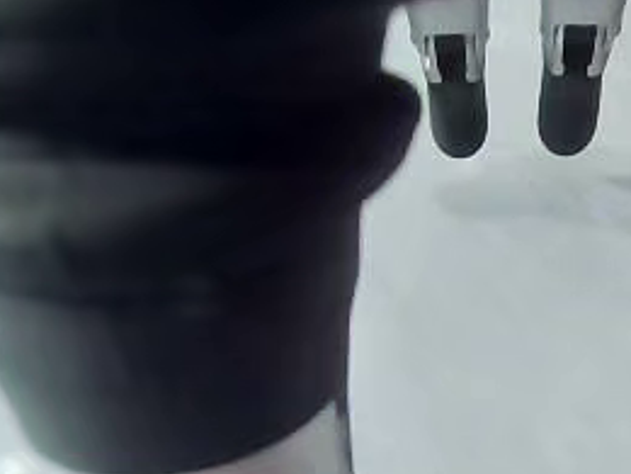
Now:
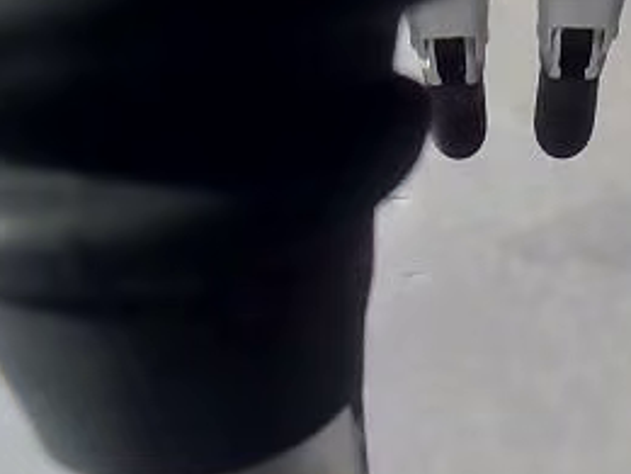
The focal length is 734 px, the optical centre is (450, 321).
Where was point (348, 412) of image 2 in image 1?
on the gripper
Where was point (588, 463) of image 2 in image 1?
[551, 287]
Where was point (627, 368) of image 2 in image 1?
[577, 182]
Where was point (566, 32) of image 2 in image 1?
on the gripper
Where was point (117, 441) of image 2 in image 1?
on the gripper
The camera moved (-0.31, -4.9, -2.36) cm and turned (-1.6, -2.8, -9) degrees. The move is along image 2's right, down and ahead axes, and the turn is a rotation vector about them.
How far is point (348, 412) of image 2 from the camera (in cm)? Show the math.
Same point in image 1: it moves with the camera, so can't triangulate
Depth by eye ≈ 7.0 cm
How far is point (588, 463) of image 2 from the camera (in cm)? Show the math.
Same point in image 1: (551, 287)
Lens distortion: small
Without the rotation = (551, 287) rotated by (1.6, 2.8, 9) degrees = (594, 285)
Parallax in y = 285 - 463 = -178 px
Pixels from centre = 285 - 321 = -36 px
Depth = (focal length × move down - pixels from centre × move ahead) / parallax = (734 × (-4.9) - (-36) × (-2.36)) / (-178) = (-3596.6 - 84.96) / (-178) = -3681.56 / (-178) = 20.7 cm
